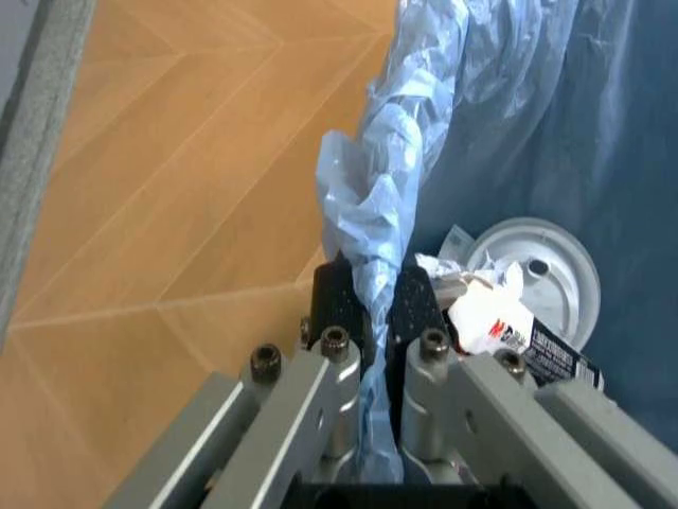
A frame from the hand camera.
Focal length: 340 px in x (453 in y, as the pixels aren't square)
Give me the range from the camera to pixel (39,105). Answer in a sentence.
=> It's 61 cm away.
How far into the scene is pixel (114,389), counting from the camera? Tell me briefly.
=> 45 cm or so.
From this vantage point, how far off is pixel (109,305)? Tell me briefly.
=> Estimated at 49 cm.
Quick check: how far is pixel (88,415) from pixel (101,214)? Tell me briefly.
=> About 24 cm, straight-line.
Pixel (184,350) or pixel (101,214), which one's closer? Answer in a sentence.
=> That would be pixel (184,350).
depth of pixel (24,380)
Tell me briefly.
=> 45 cm from the camera.
Distance, pixel (114,389) to pixel (24,380)? Answer in a sentence.
=> That's roughly 12 cm.
is pixel (88,415) further away than 100 cm from cam
=> No.
